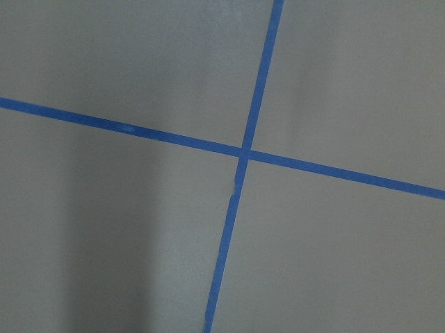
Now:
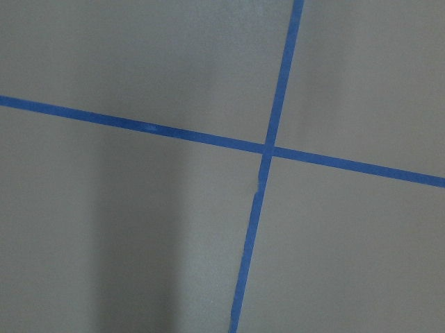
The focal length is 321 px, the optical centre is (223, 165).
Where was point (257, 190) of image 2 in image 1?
[233, 192]
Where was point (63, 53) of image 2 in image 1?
[39, 50]
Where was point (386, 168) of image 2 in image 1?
[358, 173]
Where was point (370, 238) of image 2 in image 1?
[341, 241]
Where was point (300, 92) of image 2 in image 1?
[277, 98]
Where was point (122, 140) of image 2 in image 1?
[98, 140]
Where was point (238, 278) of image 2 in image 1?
[213, 279]
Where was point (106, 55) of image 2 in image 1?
[83, 53]
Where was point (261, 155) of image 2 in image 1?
[237, 158]
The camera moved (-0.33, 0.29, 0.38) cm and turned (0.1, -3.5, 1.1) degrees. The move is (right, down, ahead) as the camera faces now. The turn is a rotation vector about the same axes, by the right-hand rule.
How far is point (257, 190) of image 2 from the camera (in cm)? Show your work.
Match in image 1: (233, 192)
Lens distortion: small
Corrected for the turn = (233, 192) rotated by (-0.1, 3.5, -1.1) degrees = (253, 192)
Parallax in x = 253 - 257 = -4 px, too small to triangulate
Depth by eye ~ 33.1 cm
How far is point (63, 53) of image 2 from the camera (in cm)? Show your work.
Match in image 1: (39, 50)
Lens distortion: small
Corrected for the turn = (39, 50) rotated by (-0.1, 3.5, -1.1) degrees = (62, 58)
Parallax in y = 58 - 53 = 5 px, too small to triangulate
Depth by eye ~ 31.9 cm
